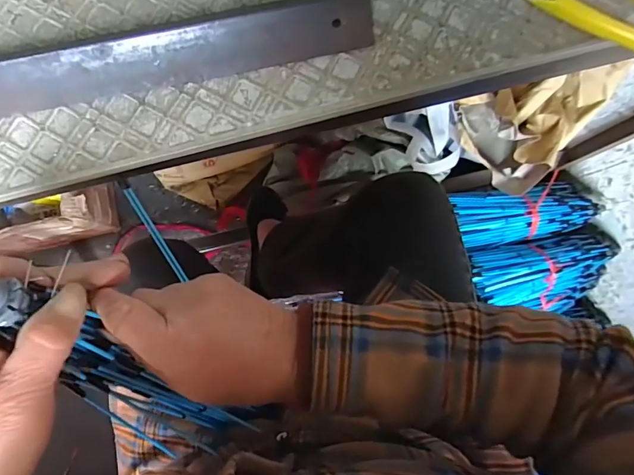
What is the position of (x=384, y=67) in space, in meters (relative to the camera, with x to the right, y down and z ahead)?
(0.045, -0.118, 0.300)

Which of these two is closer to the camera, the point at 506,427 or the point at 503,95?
the point at 506,427

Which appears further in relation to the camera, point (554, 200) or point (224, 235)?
point (224, 235)

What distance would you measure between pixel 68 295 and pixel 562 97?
33.54 inches

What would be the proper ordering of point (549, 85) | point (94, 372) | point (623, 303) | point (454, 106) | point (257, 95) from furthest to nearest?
point (623, 303) > point (454, 106) > point (549, 85) > point (257, 95) > point (94, 372)

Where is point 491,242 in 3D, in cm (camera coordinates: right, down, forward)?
(33.8, 0.8, 90.1)

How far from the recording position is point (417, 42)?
30.4 cm

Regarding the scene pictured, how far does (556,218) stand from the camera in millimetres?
891

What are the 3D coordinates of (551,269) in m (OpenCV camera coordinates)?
(0.438, 0.058, 0.880)

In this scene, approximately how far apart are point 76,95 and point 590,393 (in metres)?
0.355

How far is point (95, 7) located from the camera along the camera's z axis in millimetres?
291

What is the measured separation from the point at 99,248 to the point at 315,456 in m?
0.870

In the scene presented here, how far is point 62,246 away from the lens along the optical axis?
97.5cm

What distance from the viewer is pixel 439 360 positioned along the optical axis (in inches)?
10.13

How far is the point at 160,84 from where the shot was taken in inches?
11.20

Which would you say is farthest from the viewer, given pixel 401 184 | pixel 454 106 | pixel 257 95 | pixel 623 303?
pixel 623 303

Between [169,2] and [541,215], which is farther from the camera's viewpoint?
[541,215]

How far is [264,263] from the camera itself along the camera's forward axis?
31.17 inches

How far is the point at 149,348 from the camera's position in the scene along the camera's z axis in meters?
0.222

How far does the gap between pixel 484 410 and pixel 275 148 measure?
808mm

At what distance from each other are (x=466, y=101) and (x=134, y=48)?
0.716 meters

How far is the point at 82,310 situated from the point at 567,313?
41.06 inches

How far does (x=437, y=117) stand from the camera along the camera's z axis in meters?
0.839
